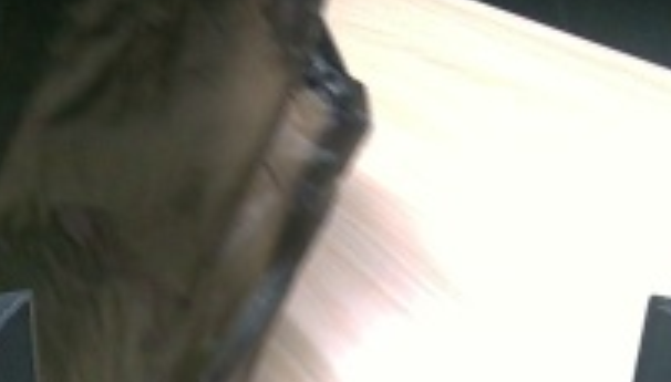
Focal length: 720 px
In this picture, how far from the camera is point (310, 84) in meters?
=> 0.247 meters
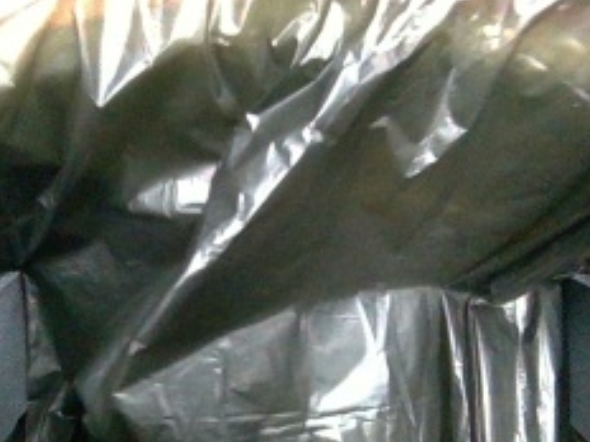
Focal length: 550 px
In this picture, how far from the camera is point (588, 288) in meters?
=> 0.088 meters
